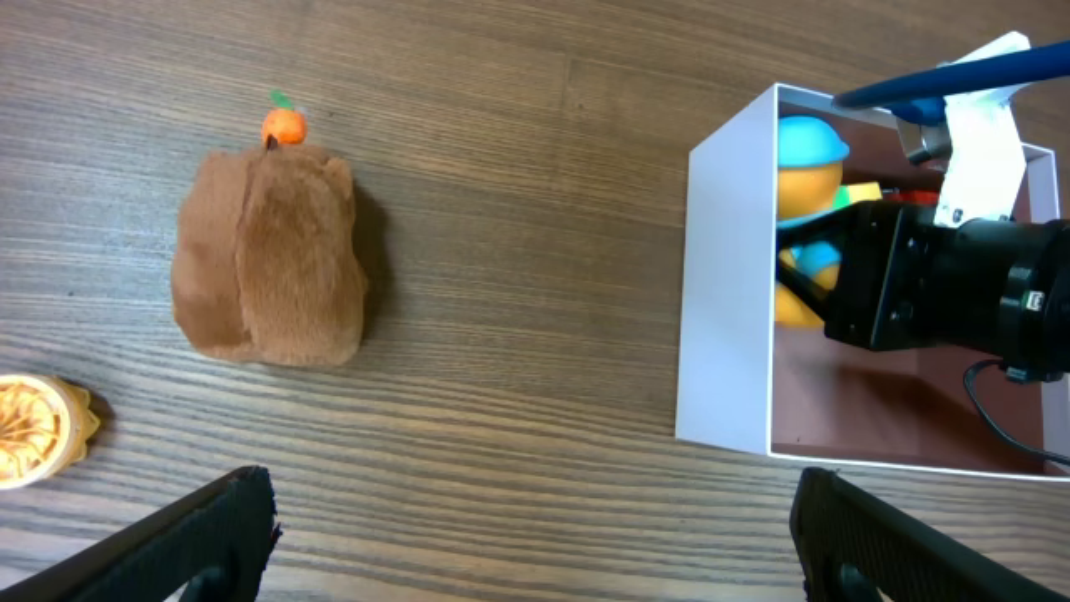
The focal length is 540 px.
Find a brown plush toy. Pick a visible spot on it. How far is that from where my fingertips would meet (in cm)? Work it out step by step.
Where the fingertips would meet: pixel (530, 494), depth ≈ 9.5 cm
Brown plush toy: pixel (270, 283), depth ≈ 21.9 cm
Ahead = object depth - fingertip depth = 21.9 - 9.5 = 12.4 cm
Right of the fingertips ≈ -10.7 cm
Down from the fingertips ≈ -4.1 cm
Total distance = √(ahead² + right² + down²) = √(12.4² + (-10.7)² + (-4.1)²) = 16.9 cm
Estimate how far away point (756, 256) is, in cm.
27.5
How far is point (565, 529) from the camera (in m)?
0.32
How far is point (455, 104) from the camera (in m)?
0.34
